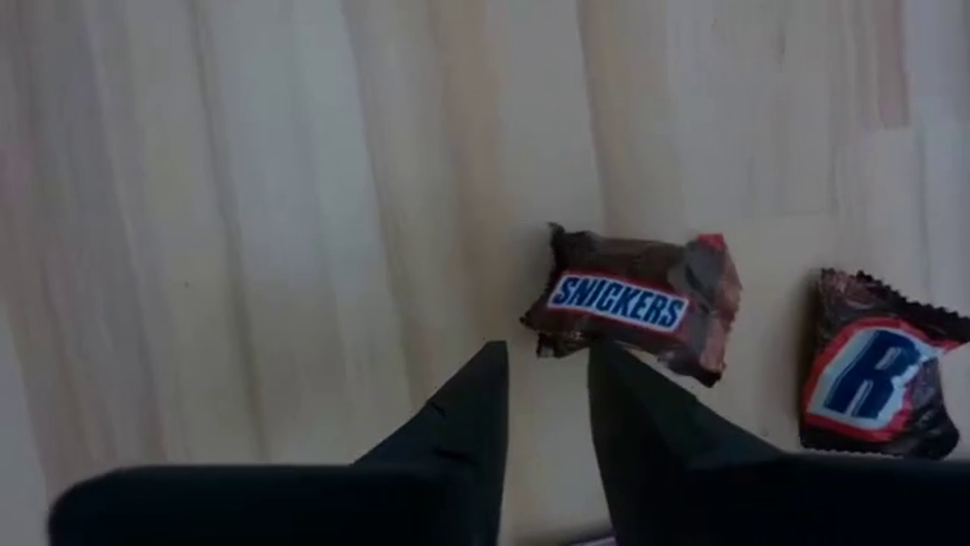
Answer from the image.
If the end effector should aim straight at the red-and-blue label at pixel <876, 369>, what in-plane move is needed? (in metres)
Right: 0.086 m / down: 0.009 m
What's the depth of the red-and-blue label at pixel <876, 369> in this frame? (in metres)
0.122 m
